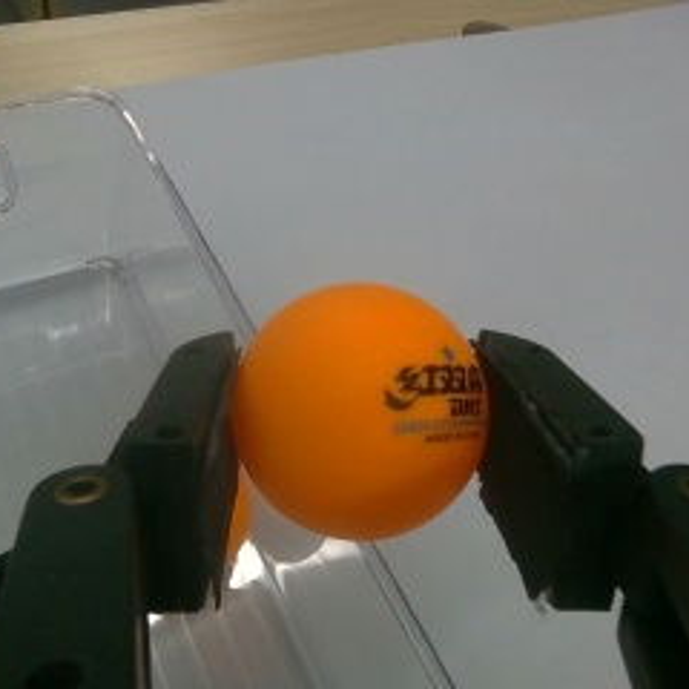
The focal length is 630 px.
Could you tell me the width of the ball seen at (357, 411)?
32 millimeters
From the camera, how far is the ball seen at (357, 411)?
71 millimeters
